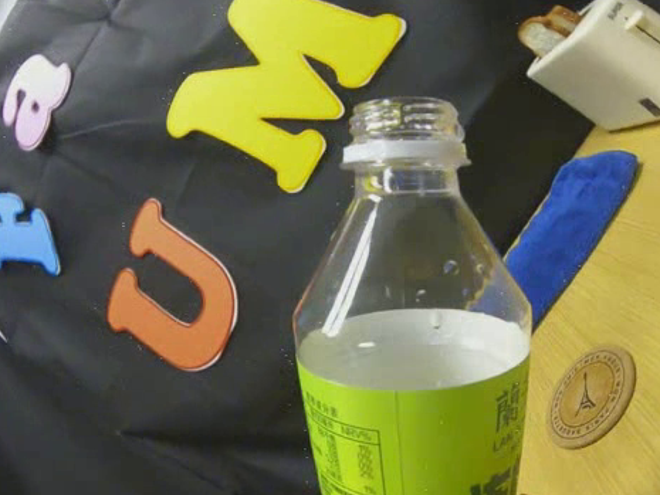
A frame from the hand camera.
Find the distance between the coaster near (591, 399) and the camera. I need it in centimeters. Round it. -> 28 centimeters
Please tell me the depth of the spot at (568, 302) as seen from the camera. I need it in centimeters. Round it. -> 41 centimeters
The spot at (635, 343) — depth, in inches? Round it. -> 11 inches
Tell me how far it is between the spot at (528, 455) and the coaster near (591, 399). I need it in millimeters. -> 82 millimeters
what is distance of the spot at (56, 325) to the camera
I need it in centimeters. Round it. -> 87 centimeters
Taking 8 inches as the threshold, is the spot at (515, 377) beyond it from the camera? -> nope
